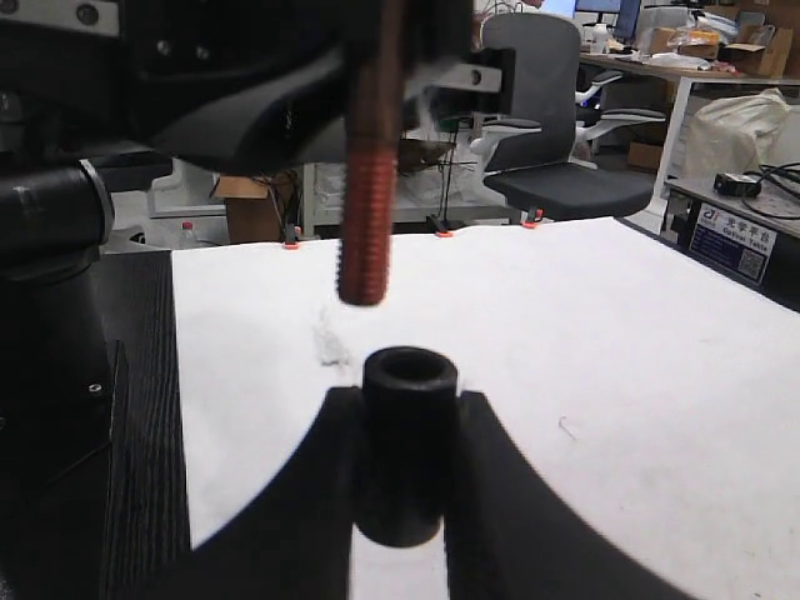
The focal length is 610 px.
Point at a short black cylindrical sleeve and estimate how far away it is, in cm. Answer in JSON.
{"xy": [403, 488], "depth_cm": 11.1}
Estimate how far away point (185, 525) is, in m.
0.332
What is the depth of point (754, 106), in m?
3.166
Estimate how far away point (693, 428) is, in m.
0.438
